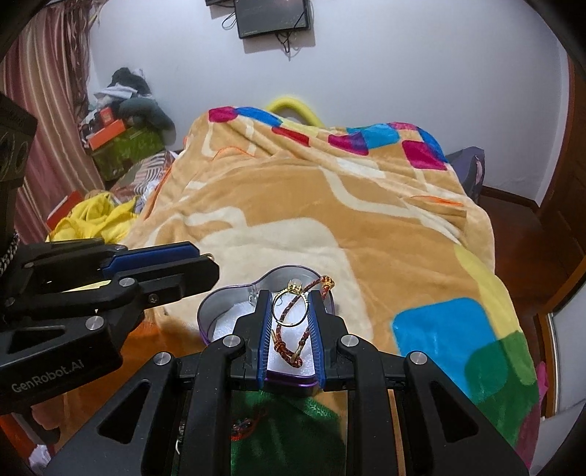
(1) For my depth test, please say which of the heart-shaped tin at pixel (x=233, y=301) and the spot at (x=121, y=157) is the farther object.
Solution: the spot at (x=121, y=157)
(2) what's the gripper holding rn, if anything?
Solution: A small thin gold-colored ring or hoop, at the fingertips.
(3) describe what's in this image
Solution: A black robot gripper is over a colorful patterned cloth, with a heart-shaped container holding a reddish-brown cord or bracelet behind its fingers, and a cluttered pile, a curtain and a pale wall in the background.
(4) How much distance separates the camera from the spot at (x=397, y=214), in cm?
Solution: about 25.3 centimetres
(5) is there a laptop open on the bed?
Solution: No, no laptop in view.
